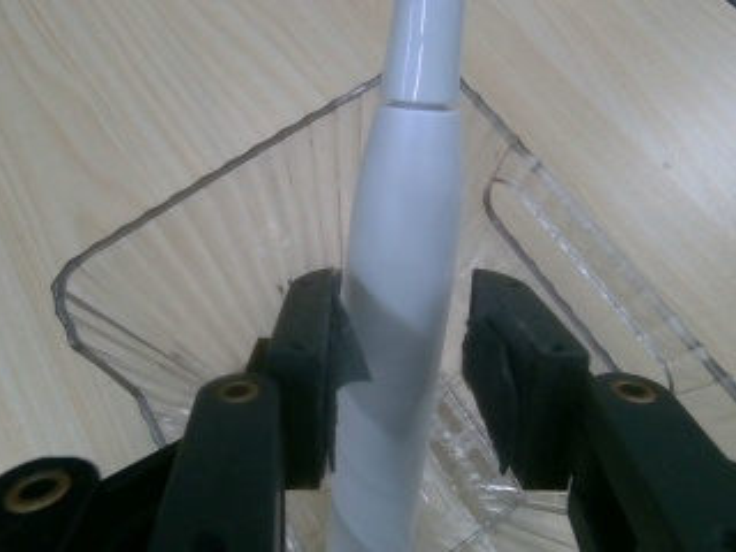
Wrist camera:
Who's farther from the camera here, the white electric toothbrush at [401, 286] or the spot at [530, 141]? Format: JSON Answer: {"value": "spot at [530, 141]"}
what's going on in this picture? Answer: a dark two-fingered gripper is around a smooth white handle-like object, with a clear ridged plastic container behind it on a light wood-grain surface.
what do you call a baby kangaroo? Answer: a joey
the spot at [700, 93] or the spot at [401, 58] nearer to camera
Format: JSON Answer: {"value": "spot at [401, 58]"}
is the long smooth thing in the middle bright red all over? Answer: no, it's white rather than red.
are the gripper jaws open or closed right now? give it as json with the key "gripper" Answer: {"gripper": "open"}
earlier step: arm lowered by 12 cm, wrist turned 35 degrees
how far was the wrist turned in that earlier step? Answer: the wrist was turned 35 degrees.
